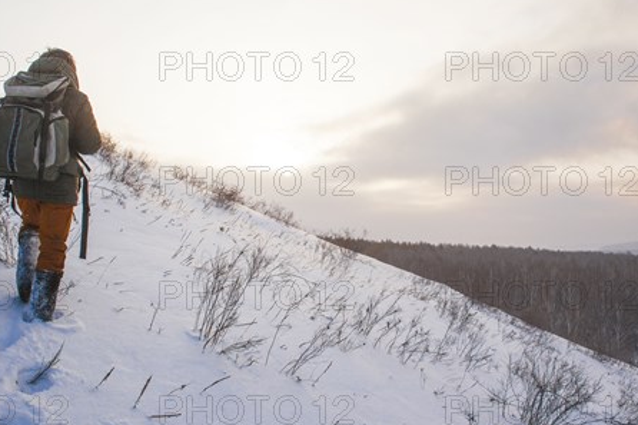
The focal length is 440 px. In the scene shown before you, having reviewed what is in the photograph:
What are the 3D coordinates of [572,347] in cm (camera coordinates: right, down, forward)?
(860, 459, 1519)

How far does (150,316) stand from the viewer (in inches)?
126

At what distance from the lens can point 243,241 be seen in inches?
312

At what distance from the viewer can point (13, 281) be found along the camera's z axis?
9.57 feet

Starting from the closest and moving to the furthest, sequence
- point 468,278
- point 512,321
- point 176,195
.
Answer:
point 176,195 → point 512,321 → point 468,278

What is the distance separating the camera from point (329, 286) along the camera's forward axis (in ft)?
22.9

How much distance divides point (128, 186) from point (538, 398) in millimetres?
7047

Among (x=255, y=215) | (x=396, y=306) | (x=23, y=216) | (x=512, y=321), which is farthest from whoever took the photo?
(x=512, y=321)

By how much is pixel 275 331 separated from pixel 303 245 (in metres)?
7.14

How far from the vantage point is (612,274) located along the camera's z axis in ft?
212

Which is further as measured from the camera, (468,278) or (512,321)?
(468,278)

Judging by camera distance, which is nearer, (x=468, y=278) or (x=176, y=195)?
(x=176, y=195)

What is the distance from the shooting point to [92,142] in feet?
9.06

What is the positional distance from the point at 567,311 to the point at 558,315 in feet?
10.7

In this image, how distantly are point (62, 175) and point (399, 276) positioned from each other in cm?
1140

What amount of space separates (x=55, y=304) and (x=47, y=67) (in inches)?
58.7

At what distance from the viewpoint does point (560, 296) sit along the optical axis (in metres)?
55.2

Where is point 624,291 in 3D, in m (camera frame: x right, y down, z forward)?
(38.17, 9.93, 56.46)

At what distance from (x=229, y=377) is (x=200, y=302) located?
96 centimetres

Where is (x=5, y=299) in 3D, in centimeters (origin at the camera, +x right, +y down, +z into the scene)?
(-203, 57, 272)

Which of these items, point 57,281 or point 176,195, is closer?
point 57,281

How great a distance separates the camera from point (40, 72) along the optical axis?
2.65 meters

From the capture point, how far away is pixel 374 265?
13.2 m
